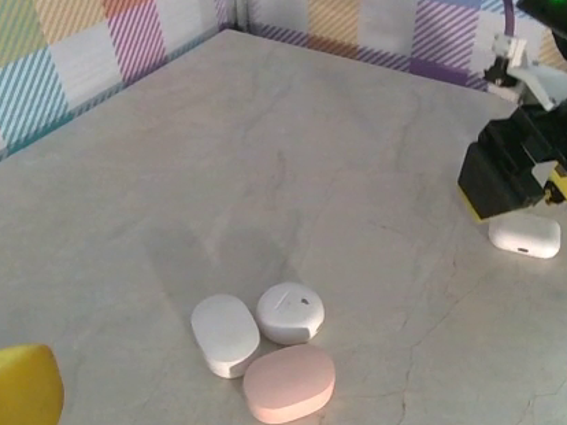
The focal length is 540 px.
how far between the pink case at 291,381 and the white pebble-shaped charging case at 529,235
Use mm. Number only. 239
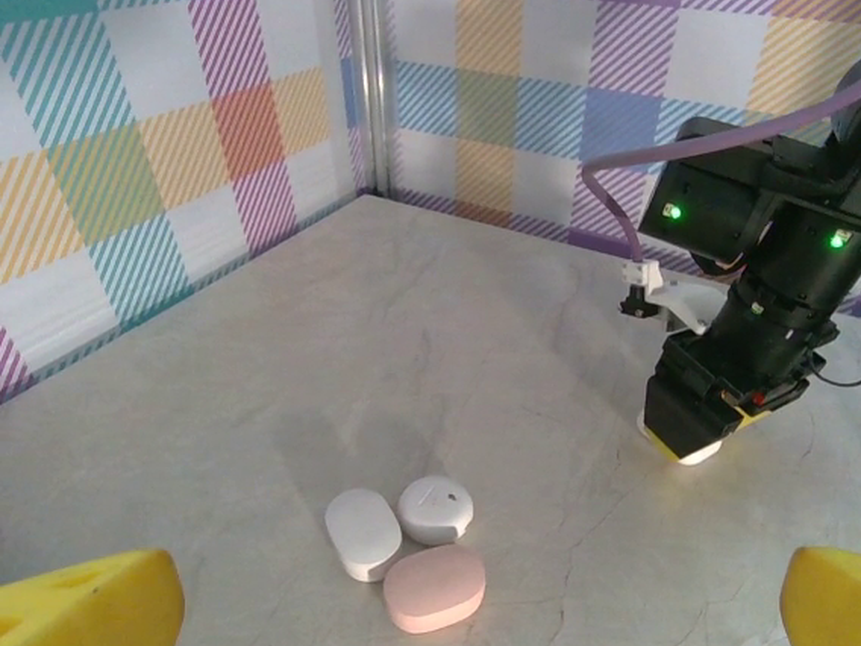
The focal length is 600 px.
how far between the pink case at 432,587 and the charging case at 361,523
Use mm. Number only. 62
